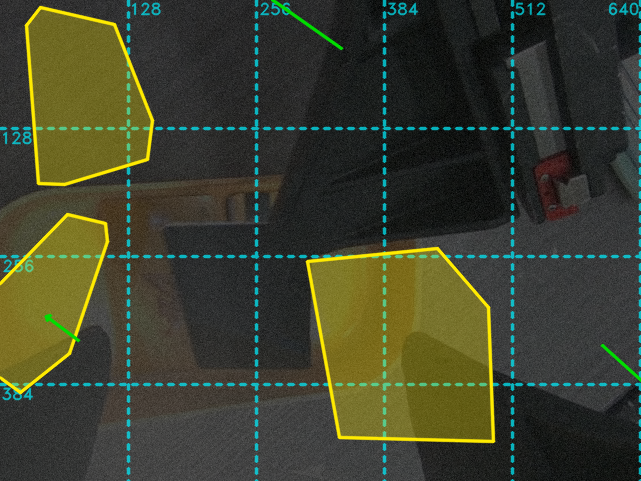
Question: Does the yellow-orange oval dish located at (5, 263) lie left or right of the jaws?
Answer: left

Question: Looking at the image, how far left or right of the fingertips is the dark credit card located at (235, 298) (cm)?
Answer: left by 0.8 cm

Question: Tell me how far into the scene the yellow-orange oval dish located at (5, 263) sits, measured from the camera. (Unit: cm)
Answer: about 21.3 cm

